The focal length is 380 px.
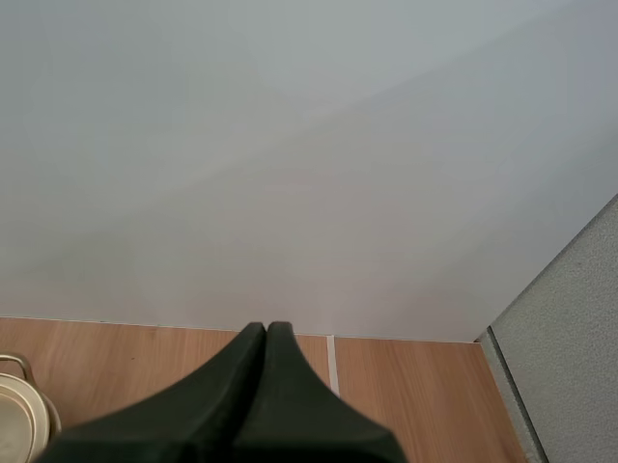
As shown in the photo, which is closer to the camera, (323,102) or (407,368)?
(323,102)

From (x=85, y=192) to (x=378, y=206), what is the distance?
30.4cm

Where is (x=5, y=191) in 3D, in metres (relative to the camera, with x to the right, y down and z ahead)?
(-0.308, -0.044, 0.372)

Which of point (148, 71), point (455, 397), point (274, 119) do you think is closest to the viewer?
point (148, 71)

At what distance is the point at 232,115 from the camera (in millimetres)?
323

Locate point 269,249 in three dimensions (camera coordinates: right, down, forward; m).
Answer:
(-0.050, 0.017, 0.451)

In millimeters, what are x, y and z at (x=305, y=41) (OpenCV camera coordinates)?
(-4, -147, 282)

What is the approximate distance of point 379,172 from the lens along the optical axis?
37.4 cm

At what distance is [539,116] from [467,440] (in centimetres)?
44.5

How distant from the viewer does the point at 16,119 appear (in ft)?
1.039

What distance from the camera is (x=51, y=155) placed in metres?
0.345

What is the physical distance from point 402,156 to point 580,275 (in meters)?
0.293

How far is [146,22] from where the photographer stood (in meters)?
0.267

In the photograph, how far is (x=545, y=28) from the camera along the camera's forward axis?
28.3cm

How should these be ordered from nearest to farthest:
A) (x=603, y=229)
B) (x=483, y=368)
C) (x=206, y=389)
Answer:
(x=206, y=389)
(x=603, y=229)
(x=483, y=368)

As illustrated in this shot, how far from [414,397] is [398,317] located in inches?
4.74

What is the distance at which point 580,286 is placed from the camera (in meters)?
0.458

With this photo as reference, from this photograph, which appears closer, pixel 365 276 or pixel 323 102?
pixel 323 102

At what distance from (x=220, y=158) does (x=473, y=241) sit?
12.34 inches

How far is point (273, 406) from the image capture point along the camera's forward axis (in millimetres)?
64

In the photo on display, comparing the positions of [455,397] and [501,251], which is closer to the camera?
[501,251]

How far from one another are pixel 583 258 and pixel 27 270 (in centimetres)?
69.0

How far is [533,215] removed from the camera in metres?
0.430
